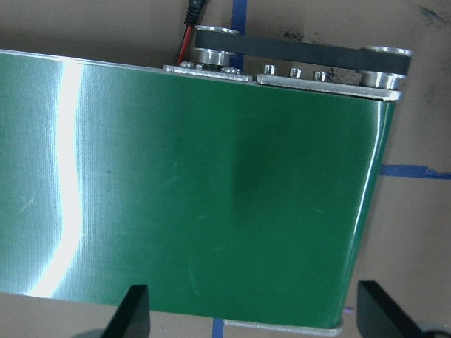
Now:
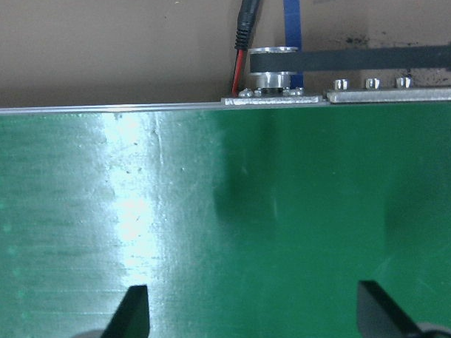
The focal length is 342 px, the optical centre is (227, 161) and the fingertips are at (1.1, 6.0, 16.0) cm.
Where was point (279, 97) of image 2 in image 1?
[216, 72]
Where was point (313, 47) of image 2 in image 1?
[255, 35]
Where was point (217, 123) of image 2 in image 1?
[158, 86]
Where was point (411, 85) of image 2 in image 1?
[326, 79]
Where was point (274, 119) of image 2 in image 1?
[208, 90]
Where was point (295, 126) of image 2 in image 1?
[225, 99]
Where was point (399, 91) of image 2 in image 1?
[314, 81]
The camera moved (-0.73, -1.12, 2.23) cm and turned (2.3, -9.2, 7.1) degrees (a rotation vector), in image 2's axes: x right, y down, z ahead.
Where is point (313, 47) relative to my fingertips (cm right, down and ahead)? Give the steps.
In image 1: (255, 35)
Lens distortion: small
Without the rotation = (255, 35) rotated by (-2.3, 9.2, -7.1) degrees = (295, 42)
Parallax in x = 295 − 313 = -18 px
Pixels from centre = 295 − 227 = 68 px
Depth = (focal length × move right − pixels from centre × move ahead) ÷ parallax = (342 × (-0.73) − 68 × 2.23) ÷ (-18) = (-249.66 − 151.64) ÷ (-18) = -401.3 ÷ (-18) = 22.3 cm
Right of the camera = (x − centre x) × depth ÷ focal length = (313 − 227) × 22.3 ÷ 342 = 5.6 cm
Down from the camera = (y − centre y) × depth ÷ focal length = (47 − 161) × 22.3 ÷ 342 = -7.4 cm
Offset = (right, down, depth) − fingertips = (5.6, -7.4, 22.3) − (1.1, 6.0, 16.0) = (4.5, -13.4, 6.3) cm
Would closing now pinch that exact spot? no
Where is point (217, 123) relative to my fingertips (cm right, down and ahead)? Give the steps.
In image 1: (158, 86)
Lens distortion: small
Without the rotation = (158, 86) rotated by (-2.3, 9.2, -7.1) degrees = (206, 107)
Parallax in y = 107 − 123 = -16 px
Pixels from centre = 107 − 161 = -54 px
Depth = (focal length × move down − pixels from centre × move ahead) ÷ parallax = (342 × (-1.12) − (-54) × 2.23) ÷ (-16) = (-383.04 − (-120.42)) ÷ (-16) = -262.62 ÷ (-16) = 16.4 cm
Right of the camera = (x − centre x) × depth ÷ focal length = (217 − 227) × 16.4 ÷ 342 = -0.5 cm
Down from the camera = (y − centre y) × depth ÷ focal length = (123 − 161) × 16.4 ÷ 342 = -1.8 cm
Offset = (right, down, depth) − fingertips = (-0.5, -1.8, 16.4) − (1.1, 6.0, 16.0) = (-1.6, -7.8, 0.4) cm
Would closing now pinch that exact spot? no
